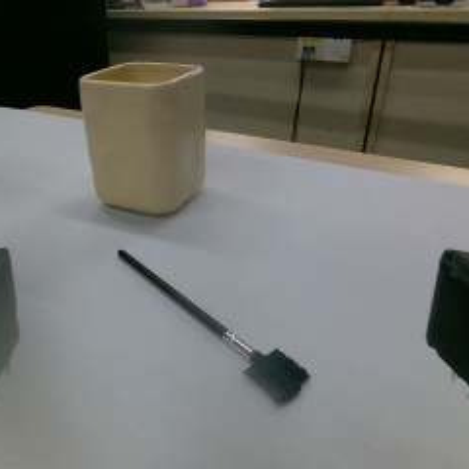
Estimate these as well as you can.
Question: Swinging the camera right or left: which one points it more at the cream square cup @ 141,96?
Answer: Left.

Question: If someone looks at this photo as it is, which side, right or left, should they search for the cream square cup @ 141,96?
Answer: Left.

